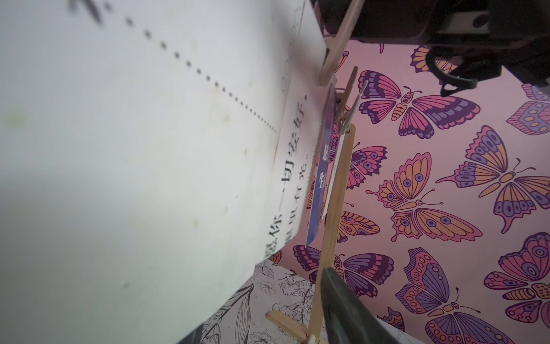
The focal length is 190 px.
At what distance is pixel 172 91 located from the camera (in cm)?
4.6

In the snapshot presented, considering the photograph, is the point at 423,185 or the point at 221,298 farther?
the point at 423,185

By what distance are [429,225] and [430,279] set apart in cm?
14.4

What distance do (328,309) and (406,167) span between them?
2.147 ft

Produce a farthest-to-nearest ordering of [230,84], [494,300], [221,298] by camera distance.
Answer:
1. [494,300]
2. [221,298]
3. [230,84]

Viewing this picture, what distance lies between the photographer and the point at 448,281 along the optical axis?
1.746 feet

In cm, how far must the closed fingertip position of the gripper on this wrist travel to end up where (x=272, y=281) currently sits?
62.0

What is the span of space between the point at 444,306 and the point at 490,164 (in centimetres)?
37.8

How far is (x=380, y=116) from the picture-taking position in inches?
24.43

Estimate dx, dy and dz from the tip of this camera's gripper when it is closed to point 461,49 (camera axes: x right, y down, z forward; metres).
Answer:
(0.132, -0.126, 0.034)

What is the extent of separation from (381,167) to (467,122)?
8.93 inches

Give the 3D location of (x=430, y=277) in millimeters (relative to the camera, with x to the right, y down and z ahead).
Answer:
(473, 292, 551)

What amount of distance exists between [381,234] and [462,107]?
1.314 ft

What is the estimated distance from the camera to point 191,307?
0.065 m

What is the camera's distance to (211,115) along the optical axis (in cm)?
5.6

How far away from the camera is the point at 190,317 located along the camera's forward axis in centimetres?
6.5

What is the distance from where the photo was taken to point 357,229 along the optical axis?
655 mm

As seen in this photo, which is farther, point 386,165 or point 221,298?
point 386,165

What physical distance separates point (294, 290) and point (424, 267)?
1.266ft

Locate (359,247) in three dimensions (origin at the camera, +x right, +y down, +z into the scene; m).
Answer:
(0.316, 0.249, 0.650)

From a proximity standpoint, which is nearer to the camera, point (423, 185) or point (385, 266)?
point (423, 185)

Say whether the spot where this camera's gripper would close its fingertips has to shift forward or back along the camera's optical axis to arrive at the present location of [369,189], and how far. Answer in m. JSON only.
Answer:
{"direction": "forward", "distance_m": 0.541}

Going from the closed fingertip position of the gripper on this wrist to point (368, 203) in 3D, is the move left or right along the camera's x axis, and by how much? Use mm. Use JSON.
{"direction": "right", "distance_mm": 338}

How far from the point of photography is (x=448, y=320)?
0.531 meters

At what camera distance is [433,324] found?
0.546m

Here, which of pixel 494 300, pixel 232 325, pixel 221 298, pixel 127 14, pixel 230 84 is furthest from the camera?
pixel 494 300

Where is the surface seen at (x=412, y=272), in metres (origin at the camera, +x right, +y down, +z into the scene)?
(0.438, 0.289, 0.573)
